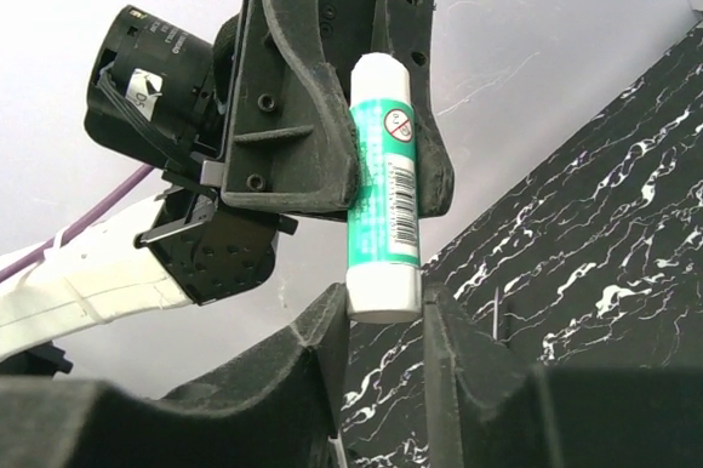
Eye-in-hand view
* **fingertips to the green label seen at 383,212 along approach axis:** 0.8 centimetres.
* **the glue stick seen at 383,261 distance from lens:** 13.3 centimetres.
